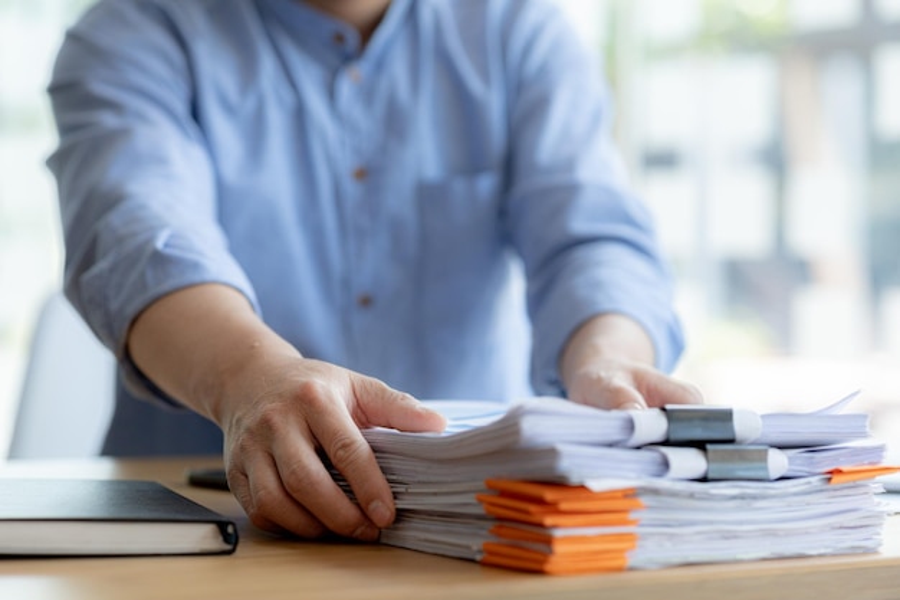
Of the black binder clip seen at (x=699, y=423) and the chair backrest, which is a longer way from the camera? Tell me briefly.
That would be the chair backrest.

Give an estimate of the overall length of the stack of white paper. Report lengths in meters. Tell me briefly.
It's about 0.292 m long.

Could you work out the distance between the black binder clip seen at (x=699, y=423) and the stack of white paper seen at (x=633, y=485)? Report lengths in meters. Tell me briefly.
About 0.067 m, straight-line.

